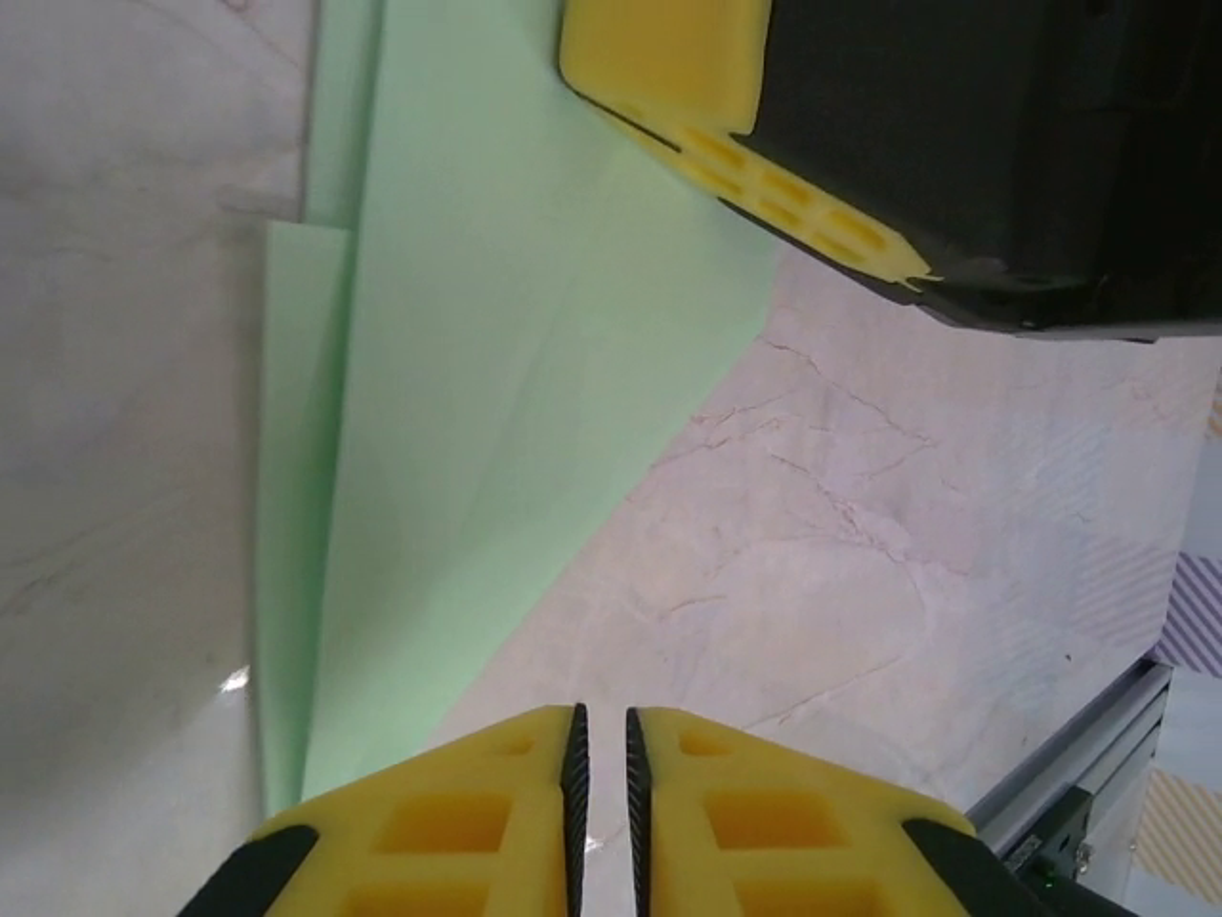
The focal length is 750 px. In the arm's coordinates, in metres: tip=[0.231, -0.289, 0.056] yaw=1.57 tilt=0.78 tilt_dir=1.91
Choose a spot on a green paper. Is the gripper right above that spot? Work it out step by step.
Green paper: pixel (558, 297)
Where the gripper would land: (436, 641)
Offset right in the picture: about 0.025 m
Offset up in the picture: about 0.054 m
Picture right, in the arm's axes = (cos(yaw), sin(yaw)) = (cos(1.57), sin(1.57)) = (0.001, 1.000)
Picture up, in the arm's axes = (-sin(yaw), cos(yaw)) = (-1.000, 0.001)
Move = offset right * picture right + offset up * picture up = 0.025 * (0.001, 1.000) + 0.054 * (-1.000, 0.001) = (-0.054, 0.025) m
Target = tip + move = (0.231, -0.289) + (-0.054, 0.025) = (0.177, -0.264) m
Length of the move = sqrt((-0.054)^2 + 0.025^2) = 0.060 m
Lined up (within 0.02 m)? 0.060 >= 0.02, so no
